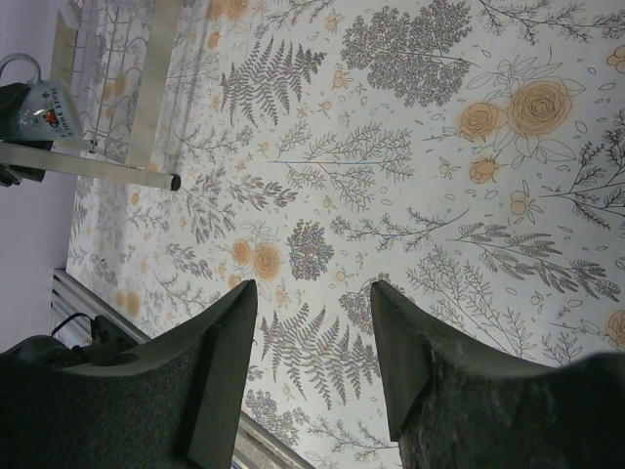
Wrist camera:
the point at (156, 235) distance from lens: 54.9 cm
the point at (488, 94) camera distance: 29.0 cm
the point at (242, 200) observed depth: 44.6 cm
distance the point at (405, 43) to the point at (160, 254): 41.5 cm
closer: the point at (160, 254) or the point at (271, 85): the point at (271, 85)
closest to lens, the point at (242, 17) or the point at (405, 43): the point at (405, 43)
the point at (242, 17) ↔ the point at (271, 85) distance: 10.5 cm
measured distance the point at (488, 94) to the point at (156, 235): 45.7 cm
